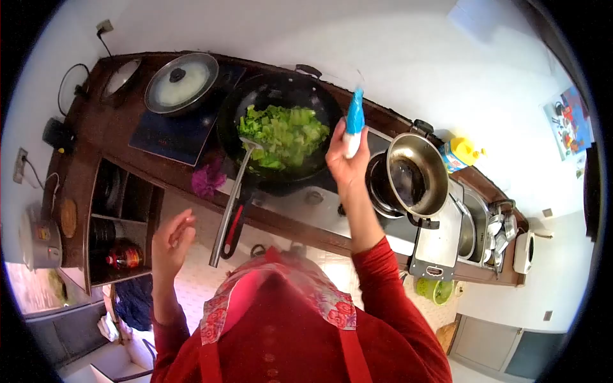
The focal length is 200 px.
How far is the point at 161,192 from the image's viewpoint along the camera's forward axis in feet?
3.577

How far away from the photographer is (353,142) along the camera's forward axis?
0.329 metres

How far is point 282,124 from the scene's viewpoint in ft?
1.812

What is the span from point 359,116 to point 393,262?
0.280 m

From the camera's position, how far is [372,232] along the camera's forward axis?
0.359 m

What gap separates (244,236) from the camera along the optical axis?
1.391m

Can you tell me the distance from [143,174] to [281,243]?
1082mm

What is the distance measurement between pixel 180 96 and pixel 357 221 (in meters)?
0.591

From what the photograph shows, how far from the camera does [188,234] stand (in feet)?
0.878

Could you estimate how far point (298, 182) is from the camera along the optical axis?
56.8 cm

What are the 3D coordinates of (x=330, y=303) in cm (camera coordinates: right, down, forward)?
(4.3, 15.2, 23.4)

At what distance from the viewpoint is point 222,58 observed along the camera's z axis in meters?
0.566

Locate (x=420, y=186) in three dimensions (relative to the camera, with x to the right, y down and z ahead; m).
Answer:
(0.443, -0.017, 0.619)

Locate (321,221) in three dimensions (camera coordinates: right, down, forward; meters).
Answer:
(0.069, 0.091, 0.594)

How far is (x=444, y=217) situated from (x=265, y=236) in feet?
3.929

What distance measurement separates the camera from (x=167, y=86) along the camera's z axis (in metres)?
0.440
